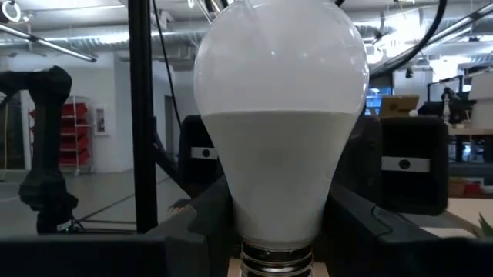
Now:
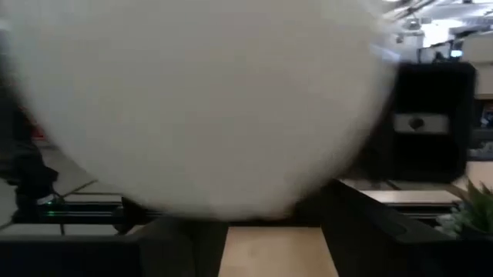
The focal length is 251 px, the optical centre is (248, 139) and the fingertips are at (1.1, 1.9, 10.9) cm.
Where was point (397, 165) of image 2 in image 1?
[389, 198]
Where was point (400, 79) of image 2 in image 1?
[386, 130]
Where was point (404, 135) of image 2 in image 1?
[393, 172]
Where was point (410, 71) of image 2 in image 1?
[392, 124]
